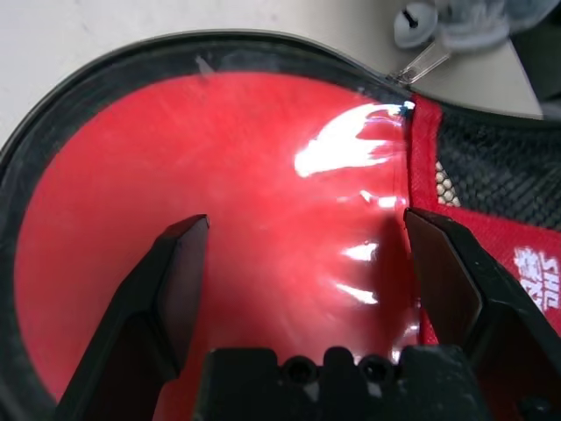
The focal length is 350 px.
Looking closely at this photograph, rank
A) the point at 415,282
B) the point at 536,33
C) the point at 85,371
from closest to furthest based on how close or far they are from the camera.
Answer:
1. the point at 85,371
2. the point at 415,282
3. the point at 536,33

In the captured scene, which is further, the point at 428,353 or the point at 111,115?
the point at 111,115

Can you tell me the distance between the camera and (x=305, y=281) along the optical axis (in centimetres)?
11.9

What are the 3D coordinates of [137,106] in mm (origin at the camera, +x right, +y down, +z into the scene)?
(-54, -40, 130)

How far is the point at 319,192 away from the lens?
0.127 meters

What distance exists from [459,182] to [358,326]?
6.6cm

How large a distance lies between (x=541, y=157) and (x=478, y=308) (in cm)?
9.7

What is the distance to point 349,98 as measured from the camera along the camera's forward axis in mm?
135

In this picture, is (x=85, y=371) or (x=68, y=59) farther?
(x=68, y=59)

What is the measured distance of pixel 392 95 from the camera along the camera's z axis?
0.137m

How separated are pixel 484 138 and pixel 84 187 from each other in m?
0.151

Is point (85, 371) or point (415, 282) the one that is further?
point (415, 282)

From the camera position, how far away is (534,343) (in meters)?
0.064

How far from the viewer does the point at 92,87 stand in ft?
0.420

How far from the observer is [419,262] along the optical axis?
107 millimetres

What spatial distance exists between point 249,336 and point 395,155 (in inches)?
3.32

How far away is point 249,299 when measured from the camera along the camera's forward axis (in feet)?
0.389

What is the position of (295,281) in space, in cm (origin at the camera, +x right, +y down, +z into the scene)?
(0.5, 2.4, 11.9)

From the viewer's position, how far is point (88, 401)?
0.058 metres

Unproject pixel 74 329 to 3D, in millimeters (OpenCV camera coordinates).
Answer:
(-66, 37, 110)

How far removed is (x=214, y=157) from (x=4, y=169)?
0.068m

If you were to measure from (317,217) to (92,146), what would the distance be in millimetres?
85

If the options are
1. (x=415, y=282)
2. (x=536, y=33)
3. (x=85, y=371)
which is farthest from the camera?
(x=536, y=33)
